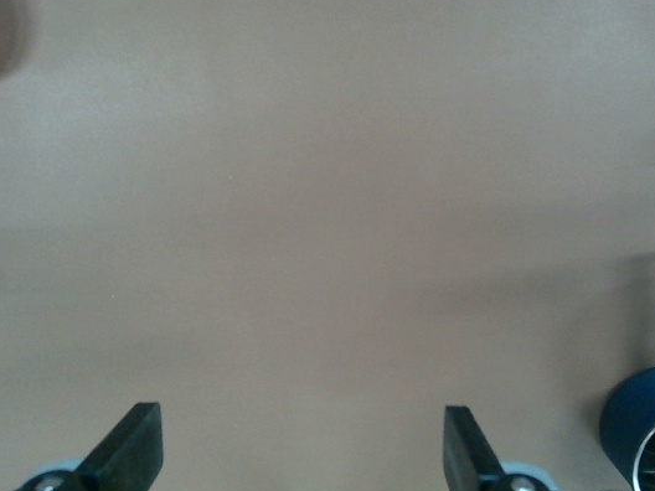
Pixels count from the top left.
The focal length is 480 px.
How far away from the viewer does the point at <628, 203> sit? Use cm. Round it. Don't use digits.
fifty-three centimetres

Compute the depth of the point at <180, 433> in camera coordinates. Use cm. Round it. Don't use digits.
sixty-two centimetres

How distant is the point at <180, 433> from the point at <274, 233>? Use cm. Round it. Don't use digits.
twenty-nine centimetres

